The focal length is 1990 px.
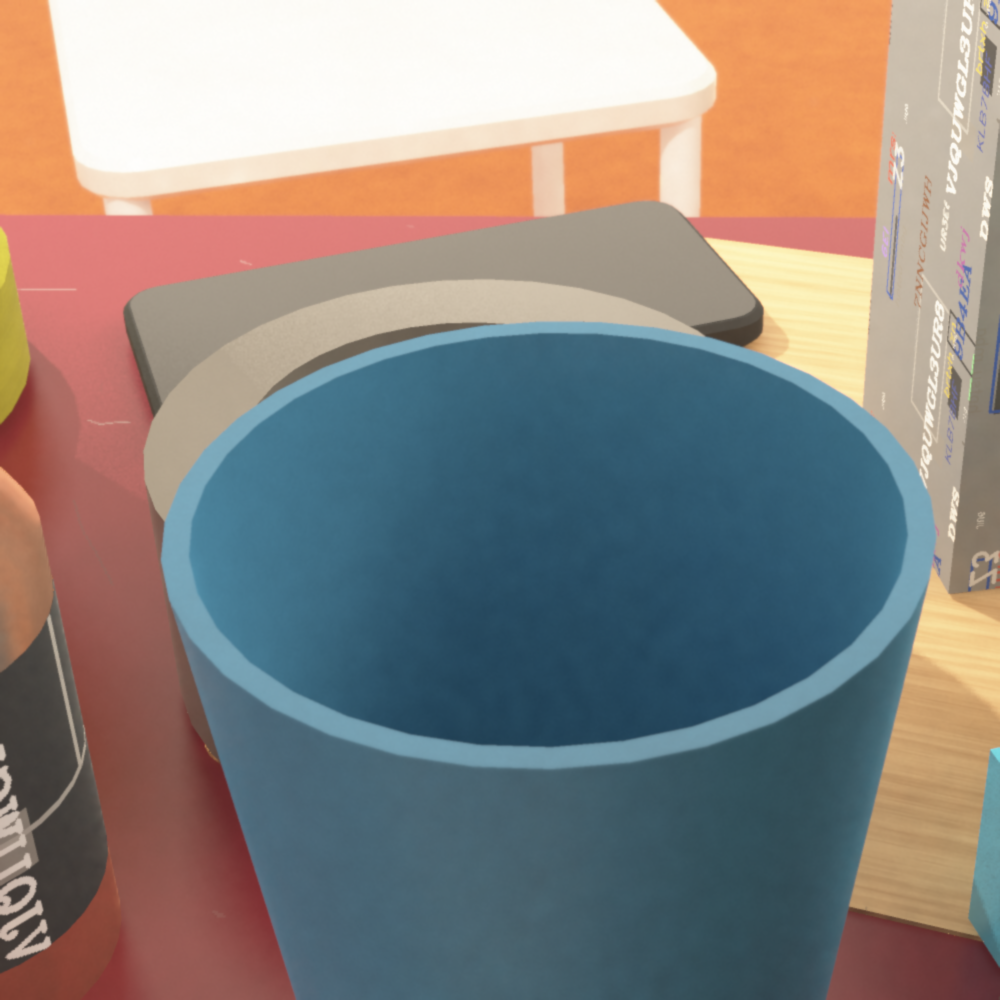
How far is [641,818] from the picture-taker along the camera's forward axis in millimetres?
191

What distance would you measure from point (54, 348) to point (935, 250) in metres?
0.221

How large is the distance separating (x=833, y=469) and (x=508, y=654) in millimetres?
59

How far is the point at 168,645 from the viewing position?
15.22 inches

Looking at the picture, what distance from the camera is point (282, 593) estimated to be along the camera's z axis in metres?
0.246

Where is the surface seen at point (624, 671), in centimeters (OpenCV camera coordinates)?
(1.7, 2.4, 27.4)

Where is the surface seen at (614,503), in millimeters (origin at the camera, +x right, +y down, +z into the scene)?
(15, 0, 262)

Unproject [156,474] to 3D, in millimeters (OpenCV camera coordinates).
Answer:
(-60, -4, 347)

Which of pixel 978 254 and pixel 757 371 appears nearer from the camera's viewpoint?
pixel 757 371

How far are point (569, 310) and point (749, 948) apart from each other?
19.7 cm

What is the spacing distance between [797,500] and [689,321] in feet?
0.734

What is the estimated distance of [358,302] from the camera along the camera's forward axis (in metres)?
0.396

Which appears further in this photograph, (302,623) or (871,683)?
(302,623)

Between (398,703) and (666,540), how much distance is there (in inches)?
1.68

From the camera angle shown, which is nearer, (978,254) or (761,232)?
(978,254)

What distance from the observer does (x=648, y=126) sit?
53.04 inches

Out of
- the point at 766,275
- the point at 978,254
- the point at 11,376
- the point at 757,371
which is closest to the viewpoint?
the point at 757,371

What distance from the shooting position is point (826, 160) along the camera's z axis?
2301 millimetres

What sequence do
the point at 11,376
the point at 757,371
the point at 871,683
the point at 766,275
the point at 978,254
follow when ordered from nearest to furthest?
the point at 871,683 → the point at 757,371 → the point at 978,254 → the point at 11,376 → the point at 766,275

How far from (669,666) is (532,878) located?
0.079 m

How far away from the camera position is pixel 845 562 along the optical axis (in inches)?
9.35

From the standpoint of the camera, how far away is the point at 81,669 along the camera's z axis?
38.2 centimetres

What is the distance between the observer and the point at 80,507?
42.7 cm
